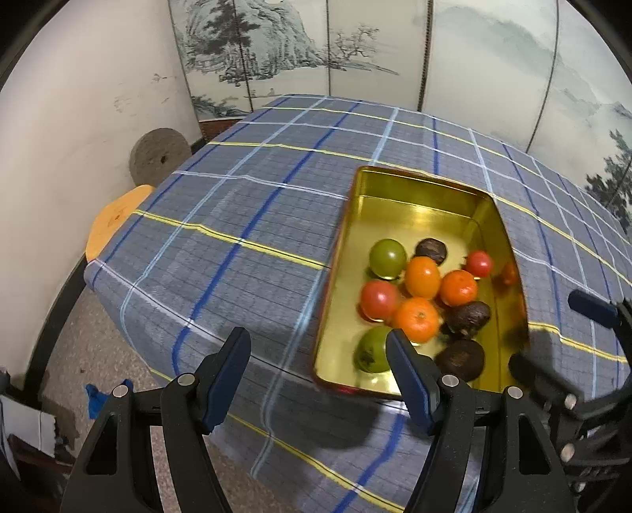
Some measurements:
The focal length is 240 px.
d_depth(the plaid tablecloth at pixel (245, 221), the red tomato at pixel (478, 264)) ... 73 mm
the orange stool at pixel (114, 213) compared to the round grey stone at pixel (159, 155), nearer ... The orange stool
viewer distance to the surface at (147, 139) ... 1047 mm
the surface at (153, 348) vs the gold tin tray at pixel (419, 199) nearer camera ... The surface at (153, 348)
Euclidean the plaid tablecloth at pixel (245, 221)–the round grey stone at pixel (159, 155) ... 1416 mm
